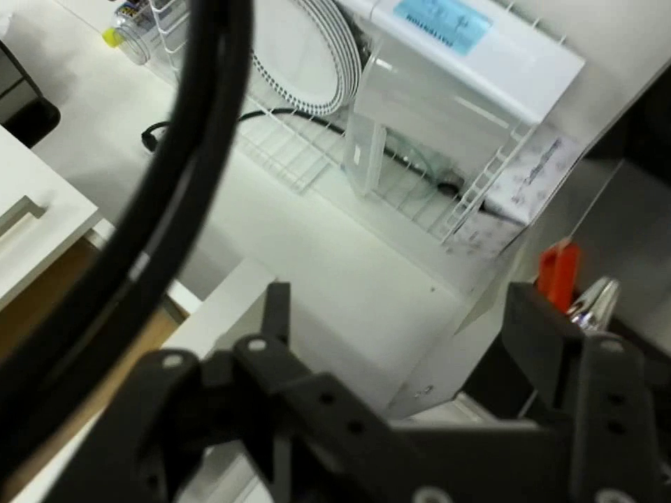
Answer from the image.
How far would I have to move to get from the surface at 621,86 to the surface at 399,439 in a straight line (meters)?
~0.621 meters
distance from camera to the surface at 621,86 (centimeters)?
~58.3 centimeters
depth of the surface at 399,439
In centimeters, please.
~8.2 centimeters
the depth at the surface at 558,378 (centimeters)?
~13.5 centimeters
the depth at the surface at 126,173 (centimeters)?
~98.8 centimeters
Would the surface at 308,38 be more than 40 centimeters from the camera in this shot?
yes
